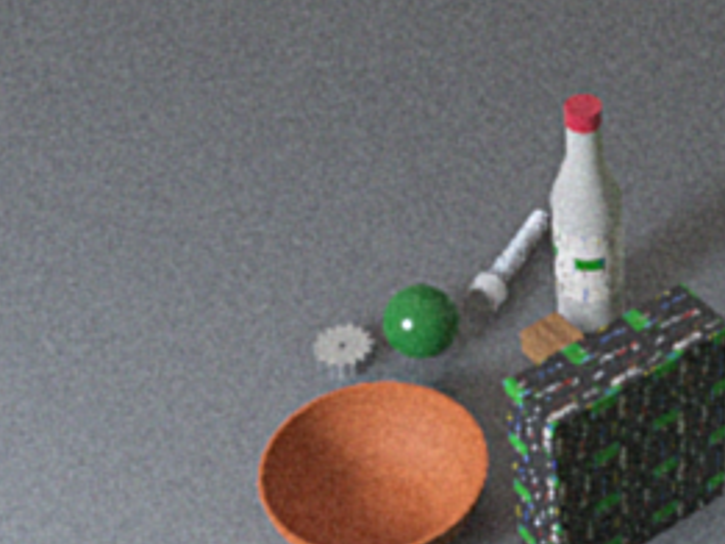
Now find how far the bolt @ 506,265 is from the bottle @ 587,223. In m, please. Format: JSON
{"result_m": 0.15}
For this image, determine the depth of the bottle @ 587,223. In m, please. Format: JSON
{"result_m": 1.36}
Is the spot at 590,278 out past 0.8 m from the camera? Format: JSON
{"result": true}
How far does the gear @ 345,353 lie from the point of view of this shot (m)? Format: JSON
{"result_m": 1.44}
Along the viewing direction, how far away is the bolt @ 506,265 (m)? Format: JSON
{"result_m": 1.49}
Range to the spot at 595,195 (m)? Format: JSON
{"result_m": 1.35}
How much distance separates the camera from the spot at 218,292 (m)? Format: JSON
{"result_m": 1.55}
